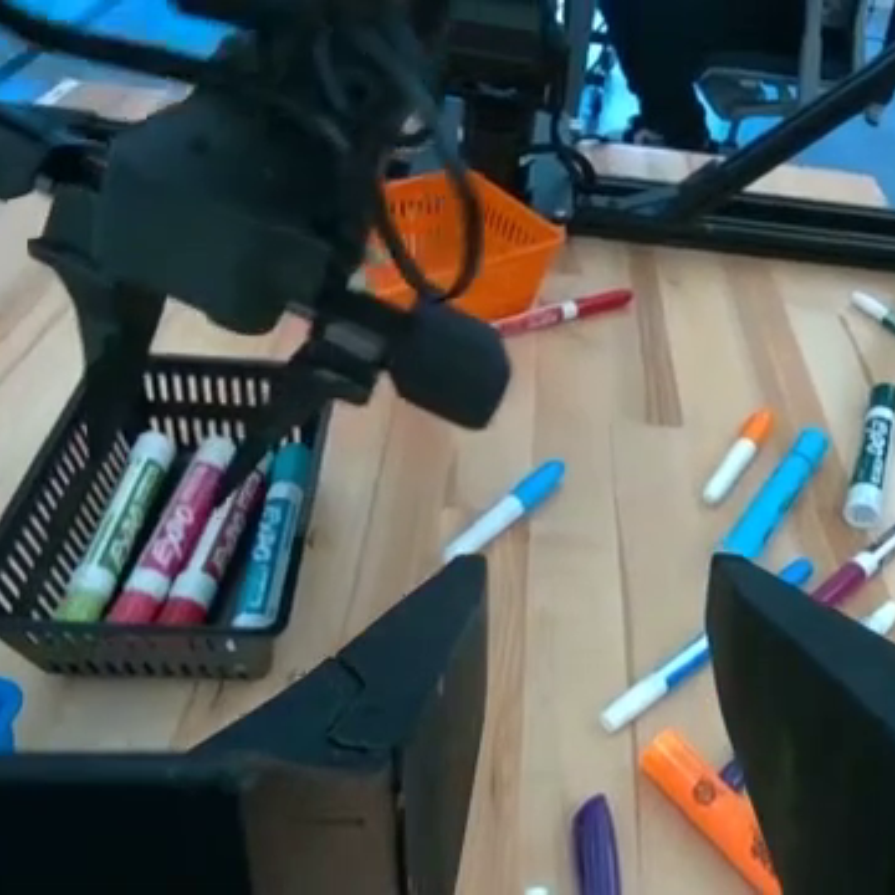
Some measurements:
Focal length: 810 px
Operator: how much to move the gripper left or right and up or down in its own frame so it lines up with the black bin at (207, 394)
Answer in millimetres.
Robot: 165 to the left, then 48 down
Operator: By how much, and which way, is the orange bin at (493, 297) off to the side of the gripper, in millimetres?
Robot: 34 to the left
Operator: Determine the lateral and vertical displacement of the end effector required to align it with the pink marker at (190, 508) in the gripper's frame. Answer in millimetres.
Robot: 161 to the left, then 88 down
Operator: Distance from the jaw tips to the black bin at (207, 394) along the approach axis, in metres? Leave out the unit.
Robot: 0.274
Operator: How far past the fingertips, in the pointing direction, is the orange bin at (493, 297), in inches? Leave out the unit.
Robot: 15.8
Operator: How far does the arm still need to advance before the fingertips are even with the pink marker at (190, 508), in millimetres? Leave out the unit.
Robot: 229
